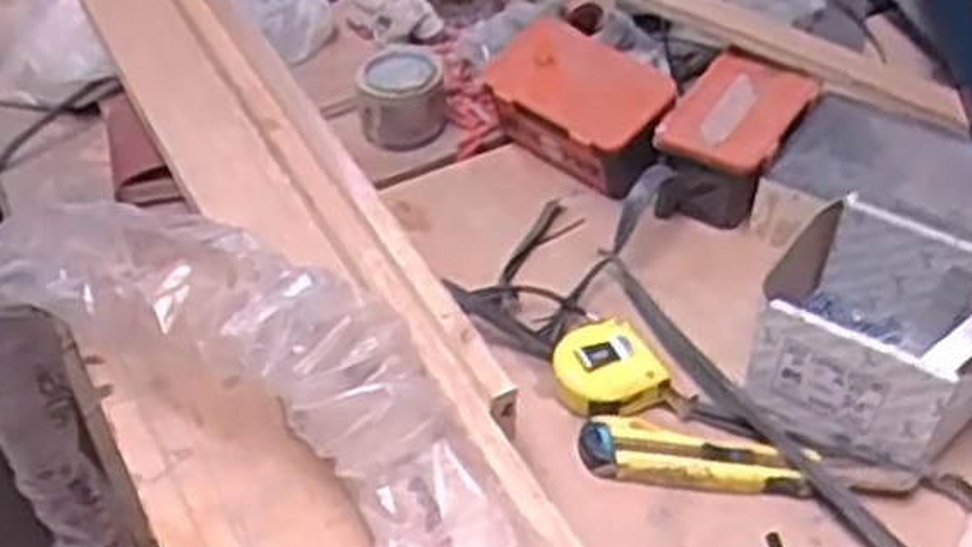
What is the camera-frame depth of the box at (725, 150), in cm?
87.5
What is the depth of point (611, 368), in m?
0.749
